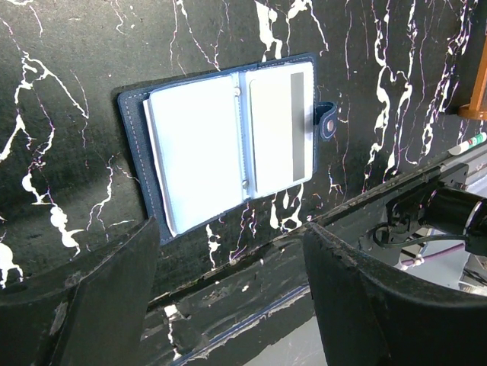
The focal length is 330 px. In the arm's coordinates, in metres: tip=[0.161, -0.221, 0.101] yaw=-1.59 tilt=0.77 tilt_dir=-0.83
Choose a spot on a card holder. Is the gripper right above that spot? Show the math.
Card holder: at (202, 139)
Spot straight below the gripper: (160, 177)
Gap right in the image ≈ 0.032 m
Gap up in the image ≈ 0.020 m
Image right, in the arm's axes = (cos(yaw), sin(yaw)) = (cos(-1.59), sin(-1.59)) = (-0.019, -1.000)
Image up, in the arm's axes = (-sin(yaw), cos(yaw)) = (1.000, -0.019)
Move = gap right × image right + gap up × image up = 0.032 × (-0.019, -1.000) + 0.020 × (1.000, -0.019) = (0.019, -0.032) m
Target = tip + move = (0.161, -0.221) + (0.019, -0.032) = (0.180, -0.253) m
Length of the move = √(0.019² + (-0.032)²) = 0.037 m
Lined up (within 0.02 m)? 0.037 ≥ 0.02, so no
